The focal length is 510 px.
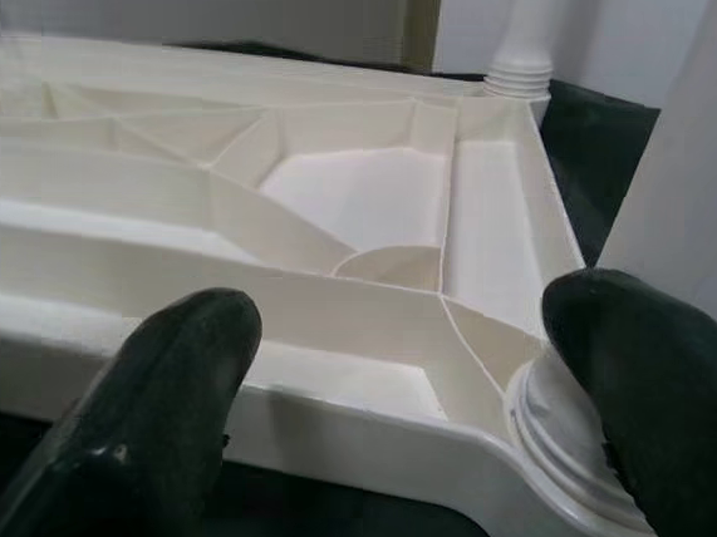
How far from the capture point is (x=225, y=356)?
8.2 centimetres

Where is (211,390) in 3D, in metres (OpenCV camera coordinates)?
(-0.021, 0.018, 0.075)

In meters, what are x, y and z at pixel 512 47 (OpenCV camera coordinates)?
(0.115, -0.165, 0.375)

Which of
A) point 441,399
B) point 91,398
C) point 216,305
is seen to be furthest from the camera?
point 441,399

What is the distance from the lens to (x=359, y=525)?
0.13 m

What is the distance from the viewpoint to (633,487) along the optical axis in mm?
75

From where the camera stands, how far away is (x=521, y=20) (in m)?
0.37

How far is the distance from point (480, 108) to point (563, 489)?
0.32m

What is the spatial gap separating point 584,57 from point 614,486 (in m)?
0.53

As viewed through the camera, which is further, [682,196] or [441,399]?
[441,399]

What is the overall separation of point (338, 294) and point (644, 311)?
8.5 cm

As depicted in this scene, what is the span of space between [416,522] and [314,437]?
0.109 feet

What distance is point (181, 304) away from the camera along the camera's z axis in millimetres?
84

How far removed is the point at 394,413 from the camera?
0.13 metres

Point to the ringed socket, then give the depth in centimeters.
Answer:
(564, 441), 9.7 centimeters

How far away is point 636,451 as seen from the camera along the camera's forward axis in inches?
2.87

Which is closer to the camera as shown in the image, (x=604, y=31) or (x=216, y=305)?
(x=216, y=305)

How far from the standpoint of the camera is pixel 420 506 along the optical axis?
13.4 centimetres
